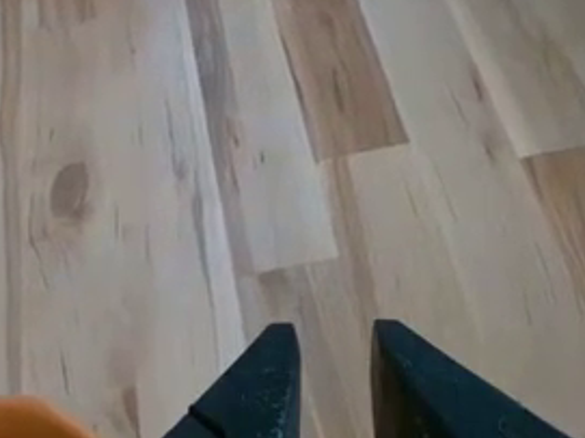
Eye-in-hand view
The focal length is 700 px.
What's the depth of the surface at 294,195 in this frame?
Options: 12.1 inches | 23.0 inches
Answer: 12.1 inches
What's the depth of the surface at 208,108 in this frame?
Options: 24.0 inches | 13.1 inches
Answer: 13.1 inches
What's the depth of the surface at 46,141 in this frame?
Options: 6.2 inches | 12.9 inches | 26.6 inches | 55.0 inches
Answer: 12.9 inches
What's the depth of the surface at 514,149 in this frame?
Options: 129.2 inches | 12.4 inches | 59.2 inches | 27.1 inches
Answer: 12.4 inches
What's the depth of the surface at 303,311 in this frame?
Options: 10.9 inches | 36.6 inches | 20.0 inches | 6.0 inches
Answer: 10.9 inches
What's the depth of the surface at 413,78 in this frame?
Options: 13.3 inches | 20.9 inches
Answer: 13.3 inches
